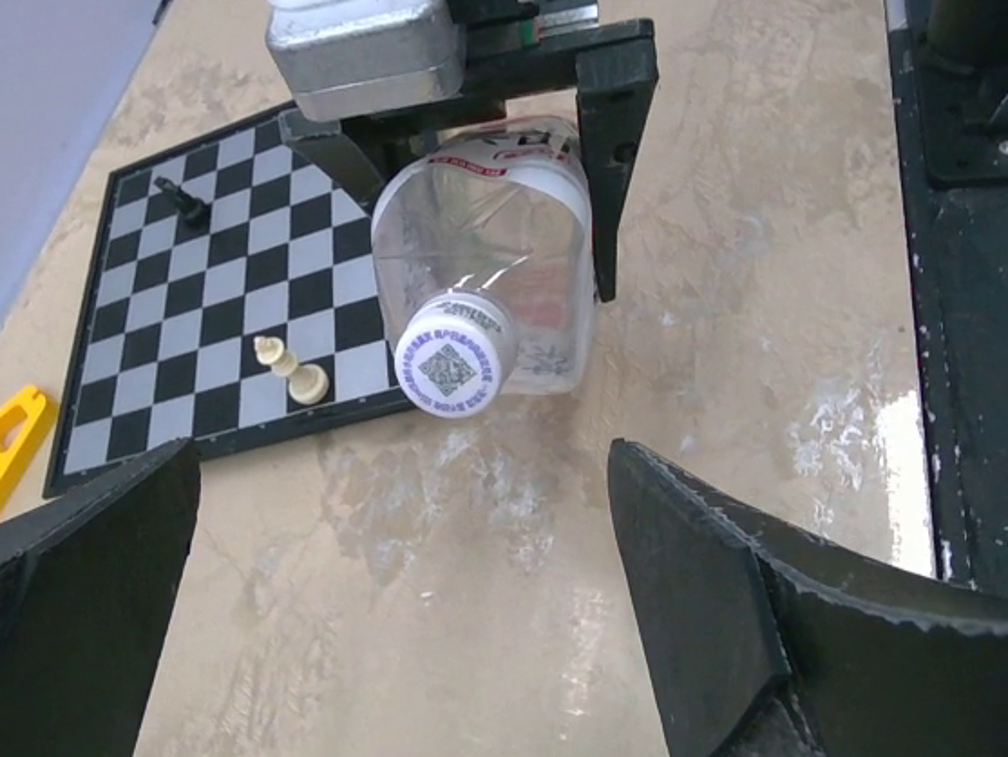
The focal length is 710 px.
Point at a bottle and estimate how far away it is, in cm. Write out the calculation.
Position in the image: (502, 250)
Opposite edges: (376, 286), (592, 251)
Span in the image = sqrt((592 - 376)^2 + (286 - 251)^2) = 219 px
Physical span ≈ 7.0 cm
Depth = focal length * physical span / span in the image = 710 * 7.0 / 219 = 22.7 cm
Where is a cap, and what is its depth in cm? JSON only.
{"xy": [451, 359], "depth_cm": 18.1}
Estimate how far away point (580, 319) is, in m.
0.230
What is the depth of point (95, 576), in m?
0.103
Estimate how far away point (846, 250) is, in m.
0.393
